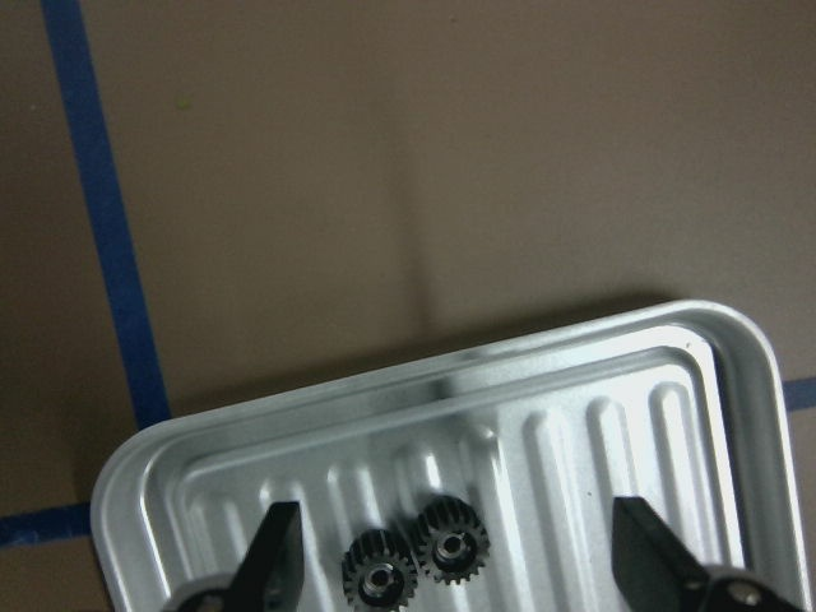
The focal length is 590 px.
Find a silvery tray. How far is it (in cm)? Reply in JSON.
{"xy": [714, 384], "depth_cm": 18.4}
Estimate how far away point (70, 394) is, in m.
0.171
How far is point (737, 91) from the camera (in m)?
0.178
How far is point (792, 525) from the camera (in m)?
0.181
